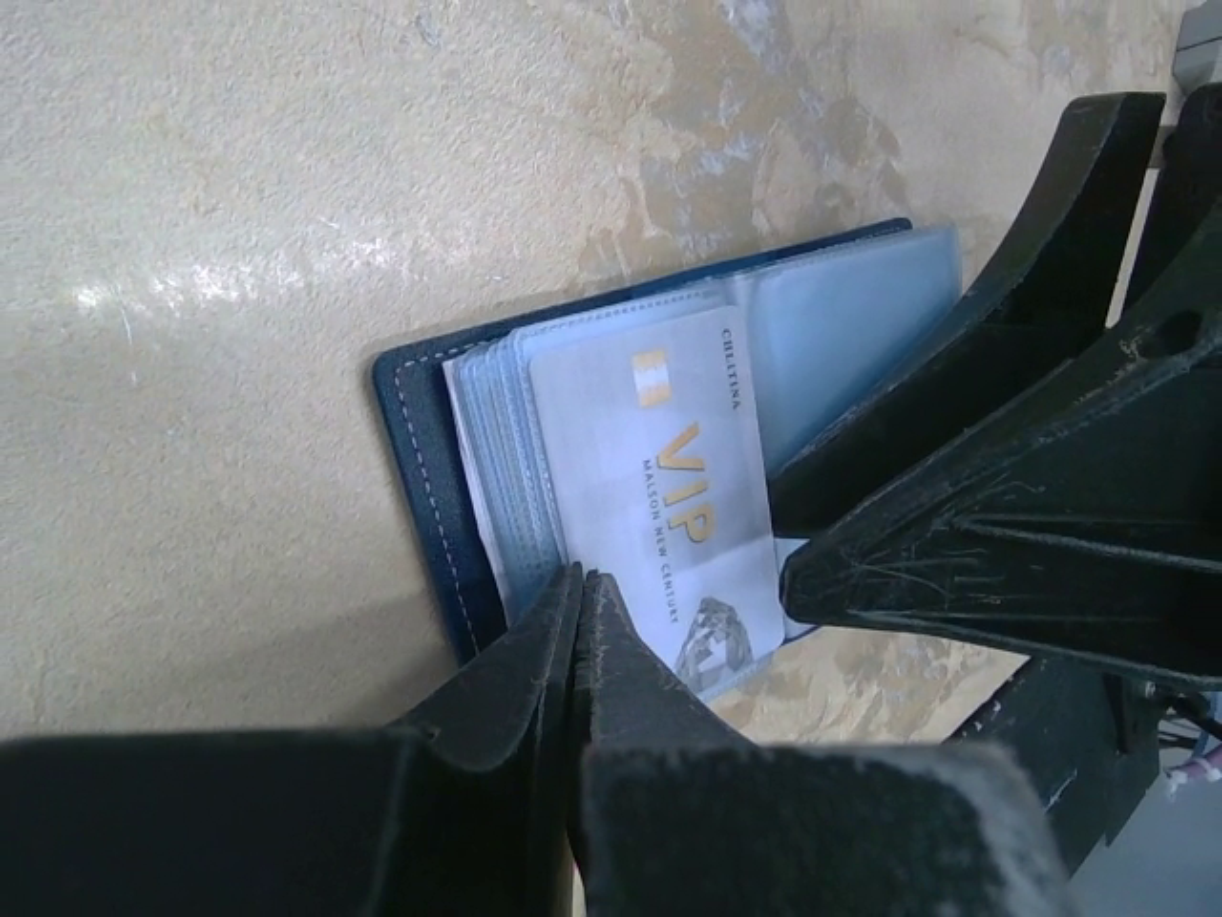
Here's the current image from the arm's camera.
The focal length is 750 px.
Prompt: Suppose the lens faces south horizontally: is the blue card holder at pixel (409, 381) more to the east or west of the image centre?
Response: East.

Prompt: From which side should air be blown at the blue card holder at pixel (409, 381) to move it toward the photo's middle, left or right?
Response: Left.

